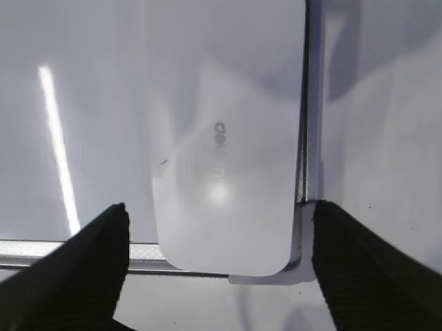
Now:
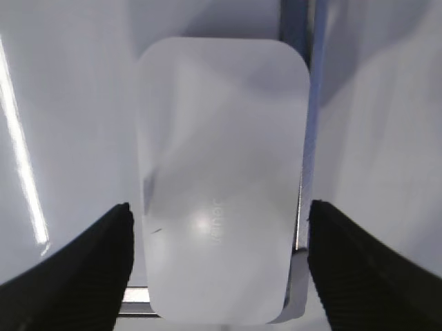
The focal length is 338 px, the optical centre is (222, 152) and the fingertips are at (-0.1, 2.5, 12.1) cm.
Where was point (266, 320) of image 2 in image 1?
[272, 271]
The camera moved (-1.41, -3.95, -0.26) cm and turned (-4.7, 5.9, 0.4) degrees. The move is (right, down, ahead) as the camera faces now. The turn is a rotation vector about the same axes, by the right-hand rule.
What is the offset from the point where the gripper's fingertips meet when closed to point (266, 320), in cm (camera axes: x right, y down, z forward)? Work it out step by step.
Same point in image 1: (272, 271)
Lens distortion: small
Corrected for the turn = (272, 271) rotated by (4.7, -5.9, -0.4) degrees = (237, 239)
Disparity in y = 239 - 320 = -81 px
Pixels from centre = 239 - 152 = 87 px
Depth = (focal length · move down - pixels from centre · move ahead) / disparity = (338 · (-3.95) - 87 · (-0.26)) / (-81) = (-1335.1 - (-22.62)) / (-81) = -1312.48 / (-81) = 16.2 cm
Right of the camera = (x - centre x) · depth / focal length = (266 - 222) · 16.2 / 338 = 2.1 cm
Down from the camera = (y - centre y) · depth / focal length = (320 - 152) · 16.2 / 338 = 8.1 cm
Offset = (right, down, depth) - fingertips = (2.1, 8.1, 16.2) - (-0.1, 2.5, 12.1) = (2.2, 5.6, 4.1) cm
Between the fingers? no
